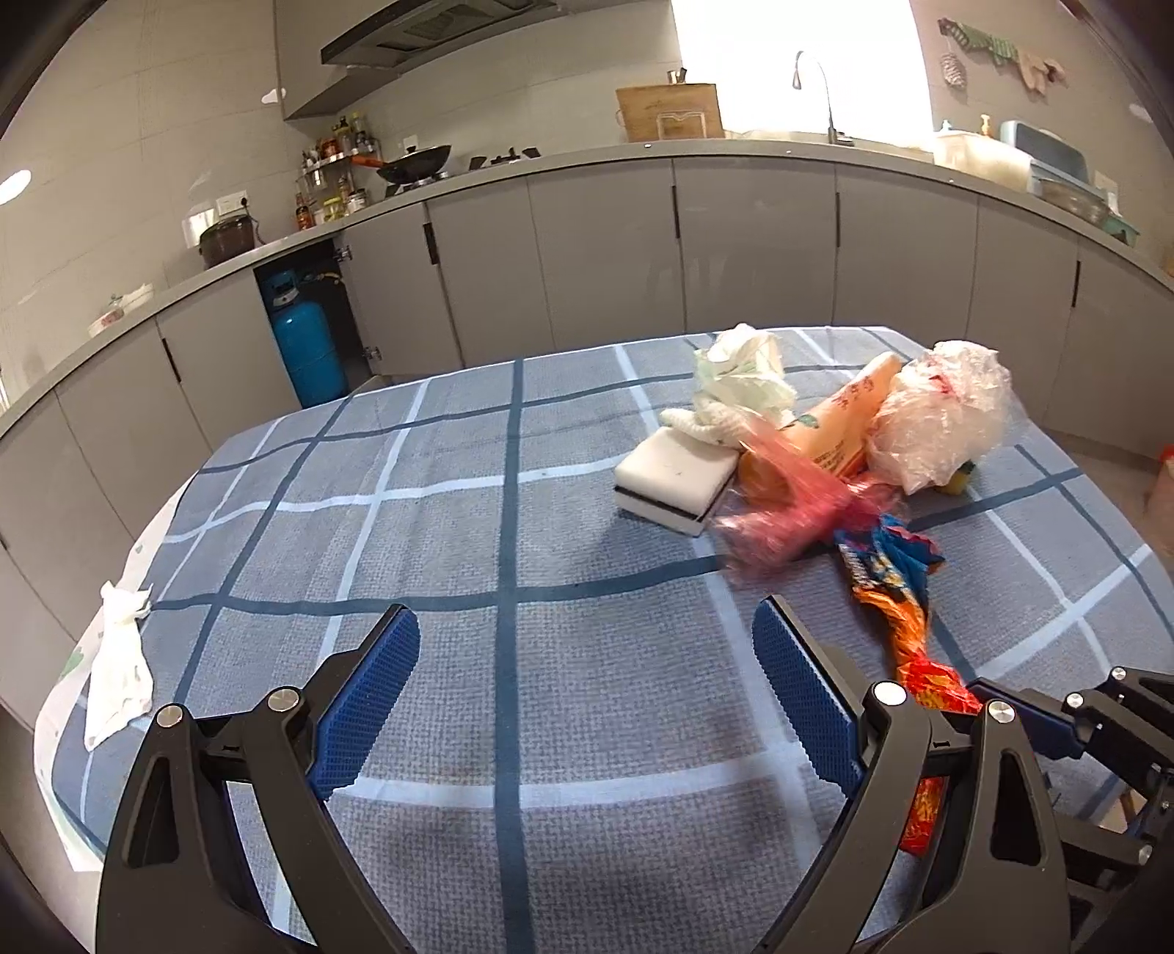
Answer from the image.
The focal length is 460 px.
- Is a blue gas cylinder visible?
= yep
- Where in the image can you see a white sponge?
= 672,481
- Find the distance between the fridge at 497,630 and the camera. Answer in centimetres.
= fridge not found
